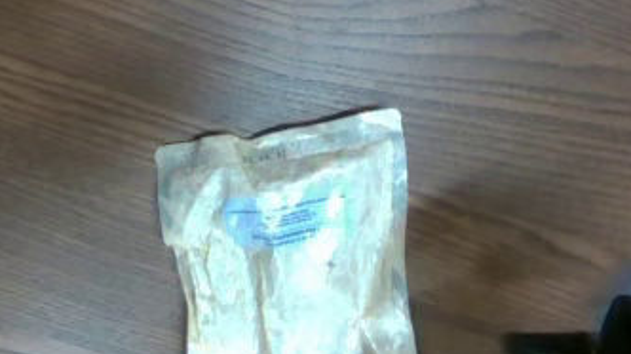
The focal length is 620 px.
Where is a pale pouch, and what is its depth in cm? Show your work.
Position in the image: (284, 202)
Edges: (188, 304), (406, 281)
Size in the image = √((406 − 188)² + (304 − 281)²) = 219 px
Physical size ≈ 13.7 cm
Depth = focal length × physical size ÷ size in the image = 620 × 13.7 ÷ 219 = 38.8 cm
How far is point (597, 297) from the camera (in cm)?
41.2
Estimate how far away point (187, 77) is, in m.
0.372
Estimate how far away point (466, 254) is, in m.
0.401
